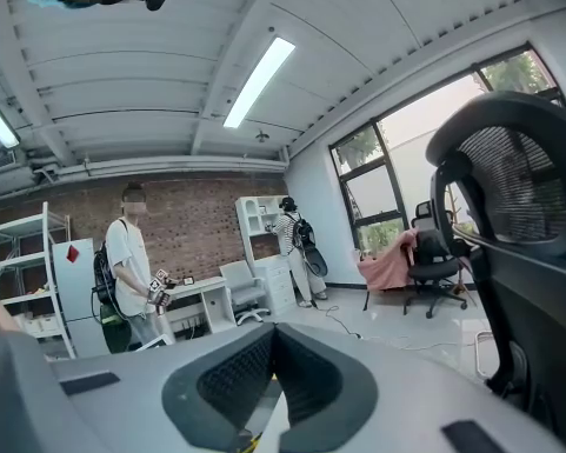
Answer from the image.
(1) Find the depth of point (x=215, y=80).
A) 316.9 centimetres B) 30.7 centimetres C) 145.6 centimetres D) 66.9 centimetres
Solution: C) 145.6 centimetres
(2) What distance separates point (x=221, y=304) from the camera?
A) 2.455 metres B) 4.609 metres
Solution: A) 2.455 metres
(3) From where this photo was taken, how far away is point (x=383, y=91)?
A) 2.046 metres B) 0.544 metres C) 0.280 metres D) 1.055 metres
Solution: A) 2.046 metres
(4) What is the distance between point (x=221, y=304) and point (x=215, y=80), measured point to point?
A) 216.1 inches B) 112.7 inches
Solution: B) 112.7 inches
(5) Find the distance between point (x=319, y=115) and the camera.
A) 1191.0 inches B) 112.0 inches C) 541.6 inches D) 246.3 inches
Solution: B) 112.0 inches
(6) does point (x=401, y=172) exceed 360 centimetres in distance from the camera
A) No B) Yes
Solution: A) No
